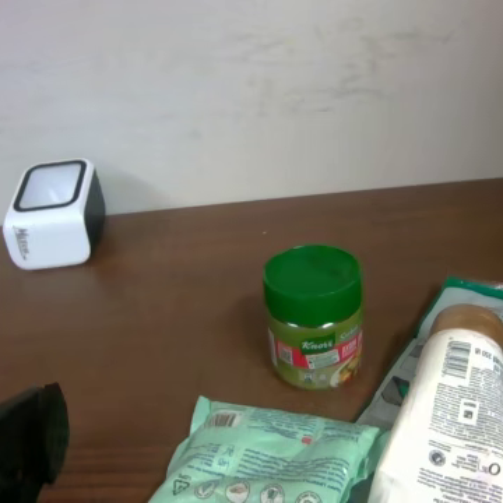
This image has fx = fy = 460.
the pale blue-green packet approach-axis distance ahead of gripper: 10.3 centimetres
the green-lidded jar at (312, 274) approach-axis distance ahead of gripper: 19.0 centimetres
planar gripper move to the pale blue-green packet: left: 1.1 centimetres, then down: 12.9 centimetres
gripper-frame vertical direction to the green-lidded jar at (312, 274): down
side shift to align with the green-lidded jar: right: 2.1 centimetres
